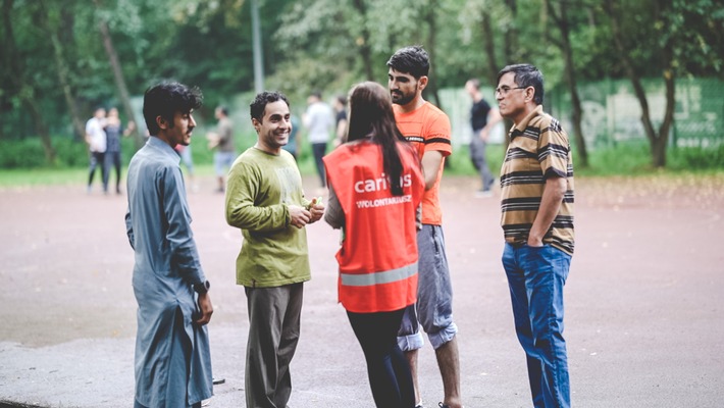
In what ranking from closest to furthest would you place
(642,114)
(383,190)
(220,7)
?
1. (383,190)
2. (642,114)
3. (220,7)

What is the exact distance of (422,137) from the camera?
17.1ft

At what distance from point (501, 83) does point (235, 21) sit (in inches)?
1134

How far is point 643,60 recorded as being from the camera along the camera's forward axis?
3350cm

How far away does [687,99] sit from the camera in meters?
28.2

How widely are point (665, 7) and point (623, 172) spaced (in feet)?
13.6

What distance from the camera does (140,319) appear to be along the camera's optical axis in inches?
180

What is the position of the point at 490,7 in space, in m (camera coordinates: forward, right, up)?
(24.41, 3.36, 5.11)

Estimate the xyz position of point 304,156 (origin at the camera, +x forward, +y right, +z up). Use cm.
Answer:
(3662, -225, 185)

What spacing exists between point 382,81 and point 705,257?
1014 inches

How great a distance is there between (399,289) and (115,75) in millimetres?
35080

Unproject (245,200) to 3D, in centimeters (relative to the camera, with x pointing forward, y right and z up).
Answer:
(502, -63, 2)

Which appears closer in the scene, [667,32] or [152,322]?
[152,322]

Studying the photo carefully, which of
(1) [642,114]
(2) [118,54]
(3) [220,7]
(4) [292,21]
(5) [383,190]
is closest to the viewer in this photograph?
(5) [383,190]

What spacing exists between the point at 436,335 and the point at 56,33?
138ft

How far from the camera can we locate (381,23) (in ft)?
83.8

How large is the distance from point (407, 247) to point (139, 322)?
4.49ft

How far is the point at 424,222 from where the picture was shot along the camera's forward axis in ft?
17.1

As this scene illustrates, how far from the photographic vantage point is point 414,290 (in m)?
4.62

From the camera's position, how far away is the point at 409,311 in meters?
5.32

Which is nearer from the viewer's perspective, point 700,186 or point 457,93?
point 700,186

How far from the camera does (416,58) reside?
514 centimetres
